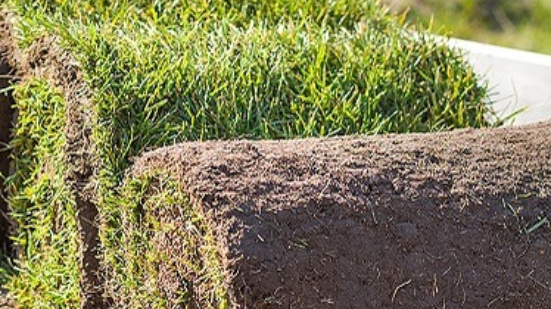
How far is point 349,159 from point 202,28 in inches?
37.7

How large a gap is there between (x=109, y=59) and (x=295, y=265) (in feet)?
2.95

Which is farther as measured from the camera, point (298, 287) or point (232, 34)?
point (232, 34)

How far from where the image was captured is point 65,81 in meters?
3.81

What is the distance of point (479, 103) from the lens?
430 cm

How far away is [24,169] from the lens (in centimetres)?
414

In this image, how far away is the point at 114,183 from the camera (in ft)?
11.9

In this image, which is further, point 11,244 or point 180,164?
point 11,244

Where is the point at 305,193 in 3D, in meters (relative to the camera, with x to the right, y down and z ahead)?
(0.07, 0.09, 3.31)

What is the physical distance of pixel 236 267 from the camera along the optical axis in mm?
3165

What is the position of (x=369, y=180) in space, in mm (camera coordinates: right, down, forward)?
(221, 61, 3402)

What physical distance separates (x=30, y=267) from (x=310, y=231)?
3.76ft

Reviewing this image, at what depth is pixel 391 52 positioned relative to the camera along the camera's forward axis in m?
4.26

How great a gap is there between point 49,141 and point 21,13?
0.49m

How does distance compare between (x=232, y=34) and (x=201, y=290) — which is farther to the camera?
(x=232, y=34)

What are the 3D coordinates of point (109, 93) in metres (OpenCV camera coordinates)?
(-0.43, -0.16, 3.70)

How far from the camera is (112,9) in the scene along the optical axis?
4318 mm

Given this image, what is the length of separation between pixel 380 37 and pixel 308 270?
51.4 inches

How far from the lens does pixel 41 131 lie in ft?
13.1

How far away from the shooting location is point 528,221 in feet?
11.5

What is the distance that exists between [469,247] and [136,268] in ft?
2.72
